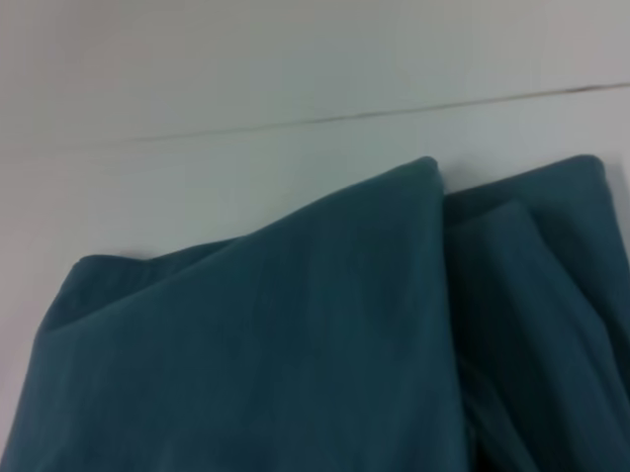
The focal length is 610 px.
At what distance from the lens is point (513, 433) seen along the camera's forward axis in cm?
21.6

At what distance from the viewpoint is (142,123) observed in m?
0.440

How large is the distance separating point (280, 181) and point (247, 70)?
0.111 m

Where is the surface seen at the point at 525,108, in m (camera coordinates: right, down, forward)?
(0.102, -0.062, 0.298)

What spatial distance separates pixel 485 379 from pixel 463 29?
0.676 ft

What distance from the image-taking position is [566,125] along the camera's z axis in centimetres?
28.2

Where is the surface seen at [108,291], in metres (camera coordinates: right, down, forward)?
(-0.115, 0.031, 0.345)

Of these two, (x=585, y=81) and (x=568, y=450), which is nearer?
(x=568, y=450)

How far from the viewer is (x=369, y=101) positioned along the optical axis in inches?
13.75

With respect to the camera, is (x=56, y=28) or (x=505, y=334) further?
(x=56, y=28)

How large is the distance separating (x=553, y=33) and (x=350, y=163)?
0.400ft

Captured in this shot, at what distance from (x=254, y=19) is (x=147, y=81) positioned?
0.094 m

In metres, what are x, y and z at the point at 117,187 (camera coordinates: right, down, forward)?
(-0.131, -0.032, 0.412)

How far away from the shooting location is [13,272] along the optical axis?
412 mm

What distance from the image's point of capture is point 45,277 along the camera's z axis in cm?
39.4

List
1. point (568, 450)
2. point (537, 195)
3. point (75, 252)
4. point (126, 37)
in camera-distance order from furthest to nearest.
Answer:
point (126, 37) > point (75, 252) > point (537, 195) > point (568, 450)

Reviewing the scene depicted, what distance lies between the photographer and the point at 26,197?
455mm

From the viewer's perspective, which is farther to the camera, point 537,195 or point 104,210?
point 104,210

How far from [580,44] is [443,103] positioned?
0.232ft

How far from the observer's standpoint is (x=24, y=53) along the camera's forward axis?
1.943ft

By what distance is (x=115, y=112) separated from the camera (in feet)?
1.518

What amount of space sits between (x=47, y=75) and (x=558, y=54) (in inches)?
17.05

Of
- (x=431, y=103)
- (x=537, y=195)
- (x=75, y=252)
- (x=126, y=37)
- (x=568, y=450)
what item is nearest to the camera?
(x=568, y=450)
